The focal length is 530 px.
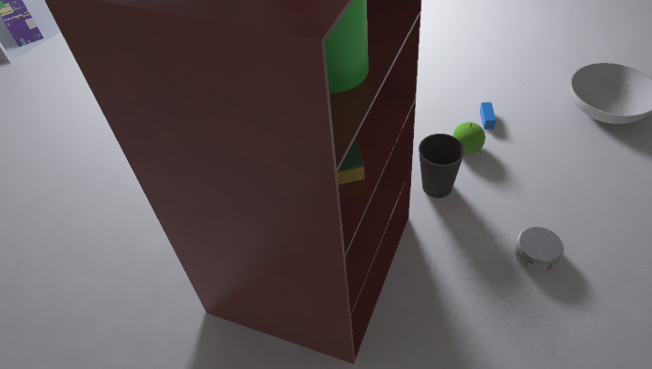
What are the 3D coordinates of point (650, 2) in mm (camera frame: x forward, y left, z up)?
(1531, -973, 546)

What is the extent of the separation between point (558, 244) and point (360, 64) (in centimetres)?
58.7

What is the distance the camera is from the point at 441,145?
1.09 metres

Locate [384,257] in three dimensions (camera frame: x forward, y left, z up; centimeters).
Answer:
(101.5, -11.3, -14.0)

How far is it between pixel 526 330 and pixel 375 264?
0.29 m

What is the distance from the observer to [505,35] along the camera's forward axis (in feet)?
4.84

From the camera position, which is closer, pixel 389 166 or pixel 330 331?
pixel 330 331

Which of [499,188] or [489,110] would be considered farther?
[489,110]

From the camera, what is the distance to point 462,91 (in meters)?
1.33

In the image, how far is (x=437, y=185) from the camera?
1.07 meters

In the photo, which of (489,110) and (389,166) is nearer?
(389,166)

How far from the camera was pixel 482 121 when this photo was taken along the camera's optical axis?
1.25 meters

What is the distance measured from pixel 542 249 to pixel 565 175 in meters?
0.24

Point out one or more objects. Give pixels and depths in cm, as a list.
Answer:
- cup (439,153): 110.3 cm
- block (487,116): 121.8 cm
- bowl (613,92): 126.8 cm
- can (538,248): 96.3 cm

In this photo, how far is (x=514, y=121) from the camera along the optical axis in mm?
1240

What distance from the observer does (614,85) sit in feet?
4.16

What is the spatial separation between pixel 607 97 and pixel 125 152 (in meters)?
1.13

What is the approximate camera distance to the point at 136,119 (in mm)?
600
